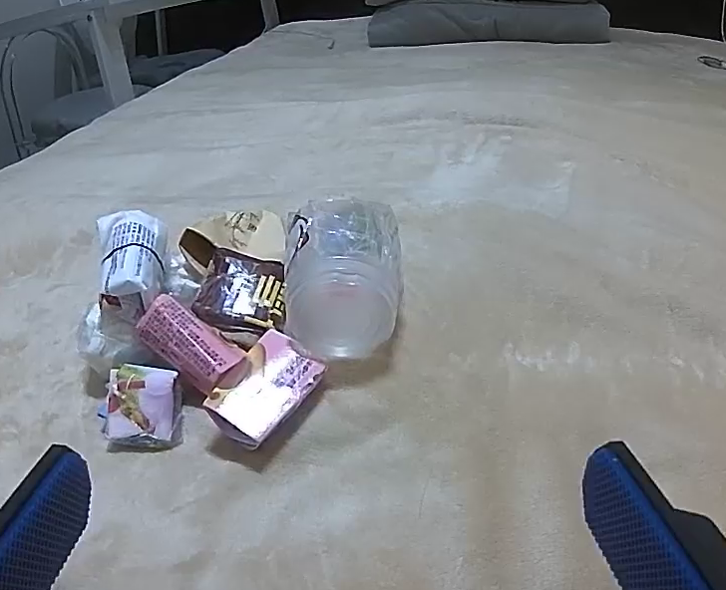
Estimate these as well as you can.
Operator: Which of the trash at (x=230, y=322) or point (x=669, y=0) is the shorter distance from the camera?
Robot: The trash at (x=230, y=322)
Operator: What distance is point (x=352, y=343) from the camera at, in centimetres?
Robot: Roughly 34.7 cm
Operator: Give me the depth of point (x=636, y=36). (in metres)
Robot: Roughly 1.531 m
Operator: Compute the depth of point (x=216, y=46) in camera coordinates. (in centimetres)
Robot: Roughly 210.6 cm
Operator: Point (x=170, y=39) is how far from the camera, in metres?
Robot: Roughly 2.144 m
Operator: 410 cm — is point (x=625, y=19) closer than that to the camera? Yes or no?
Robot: Yes
